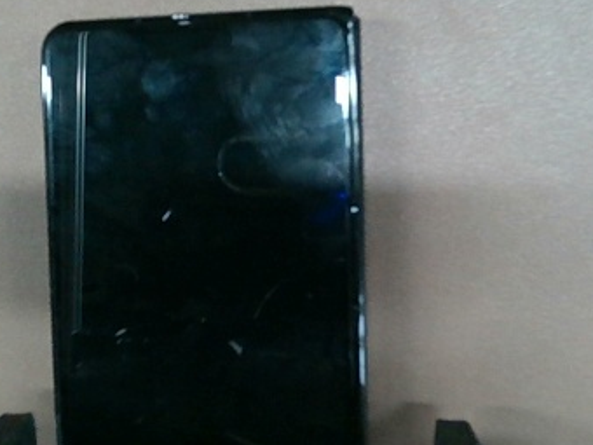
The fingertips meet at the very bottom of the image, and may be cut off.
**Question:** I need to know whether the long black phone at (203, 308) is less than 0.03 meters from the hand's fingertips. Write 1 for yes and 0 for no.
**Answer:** 0

